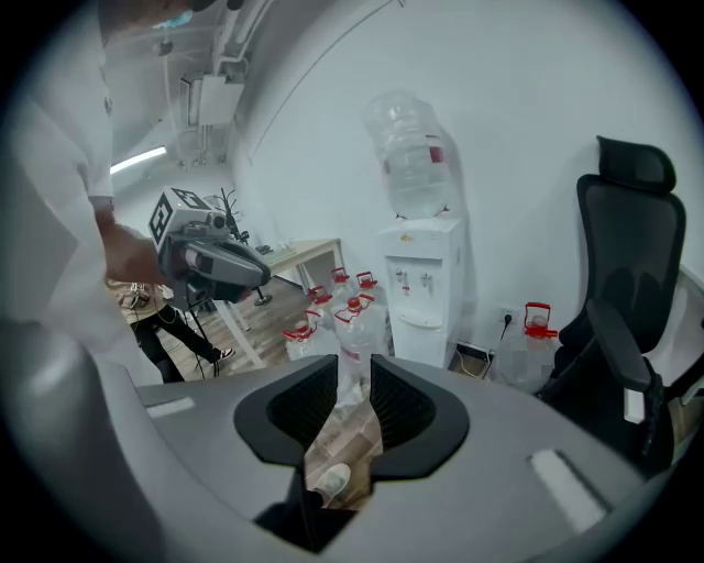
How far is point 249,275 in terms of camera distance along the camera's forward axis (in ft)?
0.59

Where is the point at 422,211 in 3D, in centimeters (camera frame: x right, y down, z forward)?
(26.4, -23.9, 56.0)

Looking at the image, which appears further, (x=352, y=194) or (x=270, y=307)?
(x=270, y=307)

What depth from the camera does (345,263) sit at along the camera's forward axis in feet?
4.50

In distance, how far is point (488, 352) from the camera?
2.426 feet

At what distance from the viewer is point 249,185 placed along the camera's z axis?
2.40 meters

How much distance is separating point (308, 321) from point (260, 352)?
100.0 cm

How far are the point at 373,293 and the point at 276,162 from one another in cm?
175.5

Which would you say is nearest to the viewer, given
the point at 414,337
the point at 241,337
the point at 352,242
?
the point at 414,337

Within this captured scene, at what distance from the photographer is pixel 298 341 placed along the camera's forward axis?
0.73 metres

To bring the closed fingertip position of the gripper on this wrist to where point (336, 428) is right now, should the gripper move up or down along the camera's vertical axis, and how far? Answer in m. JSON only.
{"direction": "down", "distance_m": 0.739}

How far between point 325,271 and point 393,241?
3.776 ft

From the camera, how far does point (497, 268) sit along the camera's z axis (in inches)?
23.59

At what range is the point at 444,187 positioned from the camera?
494 mm

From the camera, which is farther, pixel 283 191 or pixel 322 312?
pixel 283 191

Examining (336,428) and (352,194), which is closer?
(336,428)

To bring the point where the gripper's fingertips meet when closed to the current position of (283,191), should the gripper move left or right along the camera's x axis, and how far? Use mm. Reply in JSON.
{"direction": "left", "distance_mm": 746}

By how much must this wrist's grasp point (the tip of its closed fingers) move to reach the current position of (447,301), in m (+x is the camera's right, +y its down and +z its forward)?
(0.362, 0.039, 0.456)

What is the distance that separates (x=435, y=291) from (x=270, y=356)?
1413 mm

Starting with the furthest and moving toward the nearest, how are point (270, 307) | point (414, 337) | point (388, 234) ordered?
point (270, 307)
point (414, 337)
point (388, 234)

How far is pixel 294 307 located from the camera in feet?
6.53

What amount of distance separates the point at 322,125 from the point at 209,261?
4.386ft

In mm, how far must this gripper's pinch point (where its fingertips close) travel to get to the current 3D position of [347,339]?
754

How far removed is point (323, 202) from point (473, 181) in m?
1.05

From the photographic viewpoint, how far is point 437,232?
479 mm

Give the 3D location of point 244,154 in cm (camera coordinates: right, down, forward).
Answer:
(-177.0, -204.4, 212.5)

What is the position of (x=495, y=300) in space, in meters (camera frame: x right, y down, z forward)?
(0.694, 0.115, 0.648)
